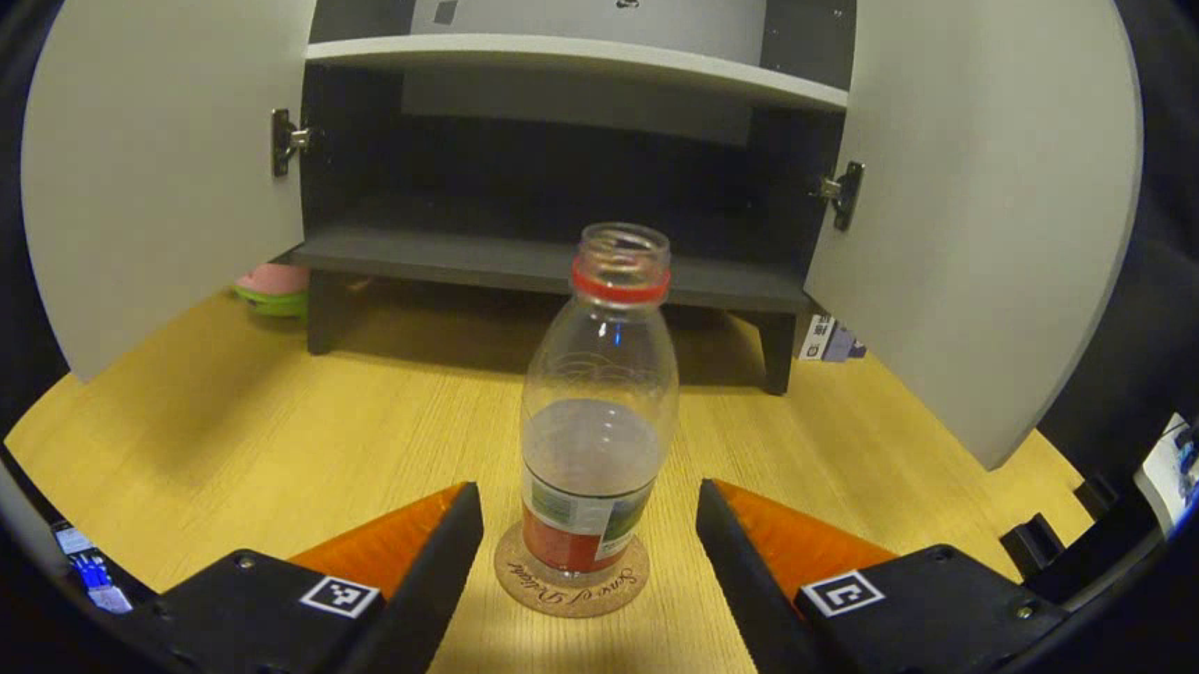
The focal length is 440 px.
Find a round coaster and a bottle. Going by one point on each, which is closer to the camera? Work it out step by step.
Round coaster: pixel (581, 596), depth ≈ 19.0 cm
Bottle: pixel (599, 390), depth ≈ 13.3 cm
Compare the depths: 13.3 < 19.0
Answer: bottle
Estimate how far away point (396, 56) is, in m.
0.296
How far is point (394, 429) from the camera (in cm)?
31.2
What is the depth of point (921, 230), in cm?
22.2
